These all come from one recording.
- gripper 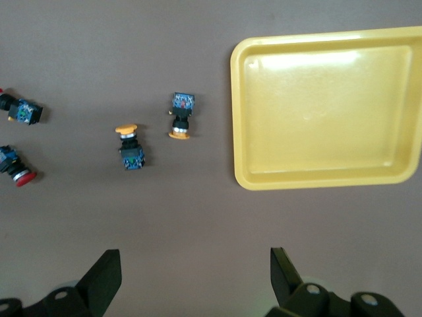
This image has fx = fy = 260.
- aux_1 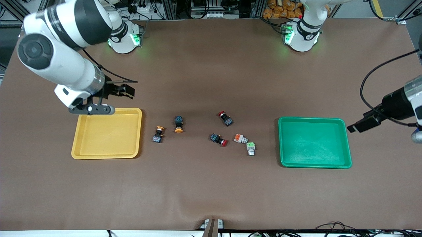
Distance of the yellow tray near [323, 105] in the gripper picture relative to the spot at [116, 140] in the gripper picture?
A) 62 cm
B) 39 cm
B)
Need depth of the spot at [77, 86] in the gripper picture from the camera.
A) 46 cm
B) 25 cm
A)
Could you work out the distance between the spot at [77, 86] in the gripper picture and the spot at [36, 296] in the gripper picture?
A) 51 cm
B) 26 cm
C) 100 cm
A)
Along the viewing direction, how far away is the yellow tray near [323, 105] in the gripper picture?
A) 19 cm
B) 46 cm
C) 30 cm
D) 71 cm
B)
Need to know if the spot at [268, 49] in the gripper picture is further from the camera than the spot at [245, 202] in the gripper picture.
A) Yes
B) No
B)
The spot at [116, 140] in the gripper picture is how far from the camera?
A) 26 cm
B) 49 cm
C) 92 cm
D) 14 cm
B)
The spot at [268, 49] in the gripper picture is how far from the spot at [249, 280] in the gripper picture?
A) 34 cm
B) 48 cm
B)
